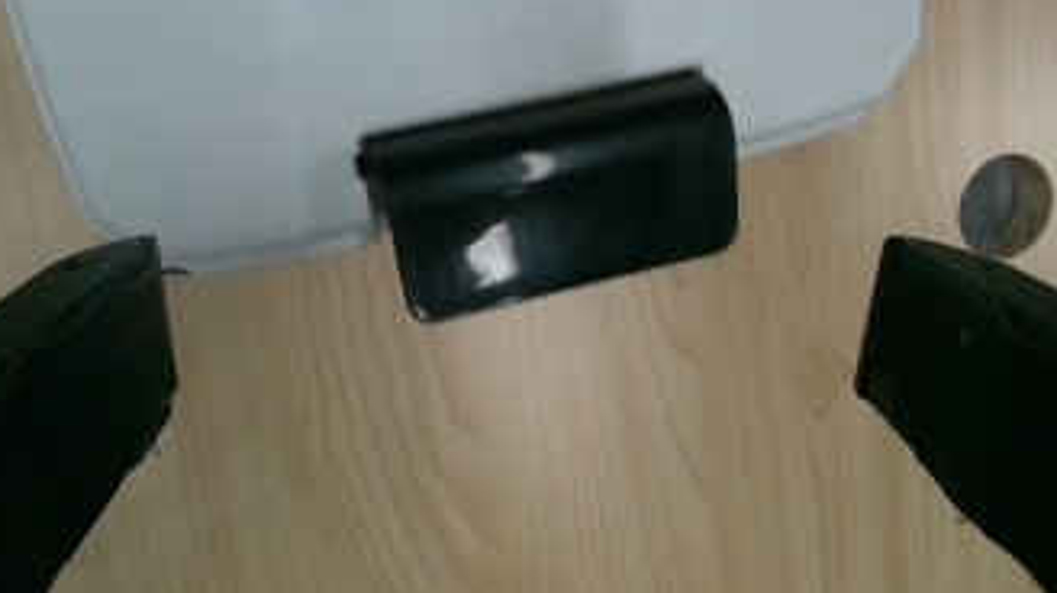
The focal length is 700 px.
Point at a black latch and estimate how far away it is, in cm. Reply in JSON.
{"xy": [549, 198], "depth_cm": 12.7}
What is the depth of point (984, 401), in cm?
7.1
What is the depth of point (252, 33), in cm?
12.4
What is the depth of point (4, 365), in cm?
6.1
